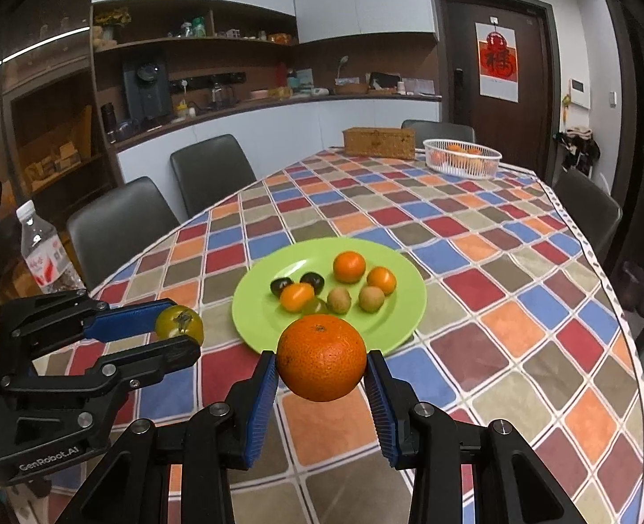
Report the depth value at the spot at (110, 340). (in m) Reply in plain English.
The z-distance from the camera to the spot at (110, 340) is 0.117 metres.
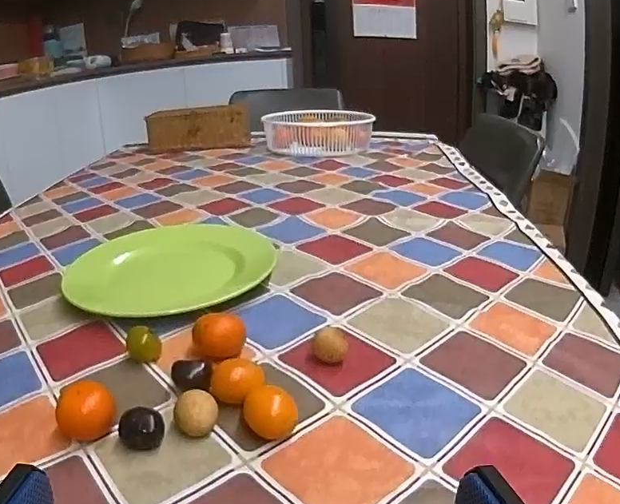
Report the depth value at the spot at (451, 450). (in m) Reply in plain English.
The z-distance from the camera to the spot at (451, 450) is 0.274 metres.
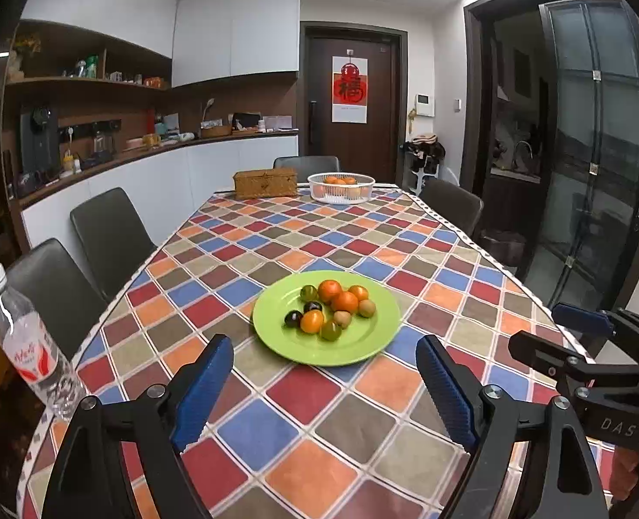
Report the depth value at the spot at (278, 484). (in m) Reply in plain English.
The z-distance from the camera to the spot at (278, 484) is 0.184 metres.
